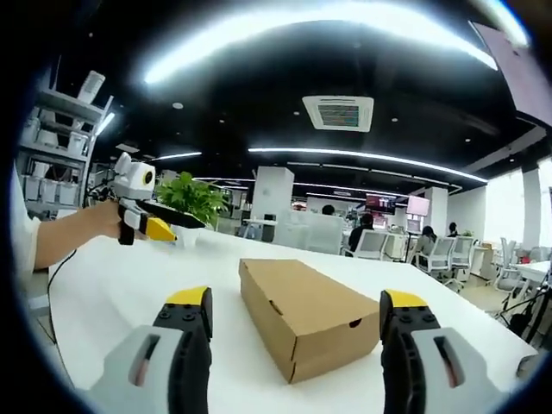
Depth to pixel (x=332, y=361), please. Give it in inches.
~6.7 in
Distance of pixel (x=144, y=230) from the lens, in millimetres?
~190 mm
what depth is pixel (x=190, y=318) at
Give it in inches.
~2.5 in
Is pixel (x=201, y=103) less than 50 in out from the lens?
no
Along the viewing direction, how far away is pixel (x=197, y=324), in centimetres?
~6.3 cm
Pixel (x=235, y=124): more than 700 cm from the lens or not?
no
